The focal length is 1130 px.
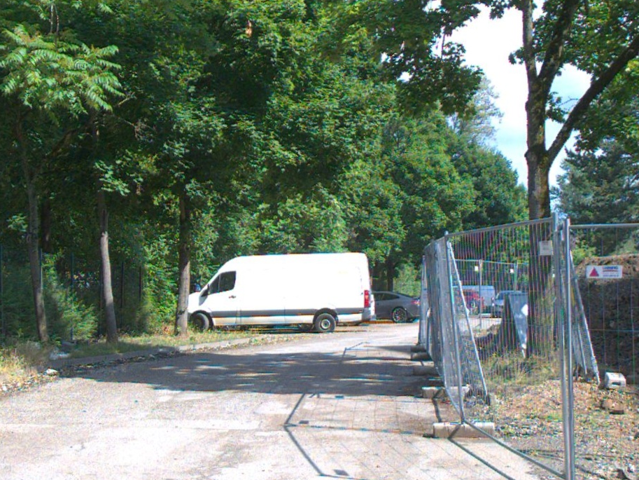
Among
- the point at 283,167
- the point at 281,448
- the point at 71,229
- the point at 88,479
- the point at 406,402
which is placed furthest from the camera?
the point at 71,229

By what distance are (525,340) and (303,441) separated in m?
6.35

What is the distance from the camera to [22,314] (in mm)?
22050

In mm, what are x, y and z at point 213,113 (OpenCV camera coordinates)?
(-2499, -2812, 26567)

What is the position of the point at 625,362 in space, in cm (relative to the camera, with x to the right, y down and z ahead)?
(464, 178, 1753)

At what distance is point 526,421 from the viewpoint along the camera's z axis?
12.5m

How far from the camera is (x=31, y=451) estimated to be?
10.6 metres

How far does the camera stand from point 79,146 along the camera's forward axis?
25190 mm

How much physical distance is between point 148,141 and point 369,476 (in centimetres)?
1708

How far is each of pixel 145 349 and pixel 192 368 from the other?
420 cm

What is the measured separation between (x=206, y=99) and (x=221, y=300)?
1408cm

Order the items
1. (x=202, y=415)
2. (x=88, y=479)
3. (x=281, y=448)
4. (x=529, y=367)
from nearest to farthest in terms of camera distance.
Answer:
1. (x=88, y=479)
2. (x=281, y=448)
3. (x=202, y=415)
4. (x=529, y=367)

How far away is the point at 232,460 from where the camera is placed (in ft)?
33.5

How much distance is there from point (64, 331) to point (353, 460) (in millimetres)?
16271

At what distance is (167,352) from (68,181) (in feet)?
19.6

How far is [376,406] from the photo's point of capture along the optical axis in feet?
46.7

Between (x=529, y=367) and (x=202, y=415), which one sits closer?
(x=202, y=415)

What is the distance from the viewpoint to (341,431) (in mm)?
12194

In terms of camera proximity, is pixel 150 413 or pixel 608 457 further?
pixel 150 413

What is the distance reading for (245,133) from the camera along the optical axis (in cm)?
2641

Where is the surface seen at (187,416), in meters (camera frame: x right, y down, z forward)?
(-1.58, 2.02, 13.45)

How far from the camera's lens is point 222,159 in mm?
27547
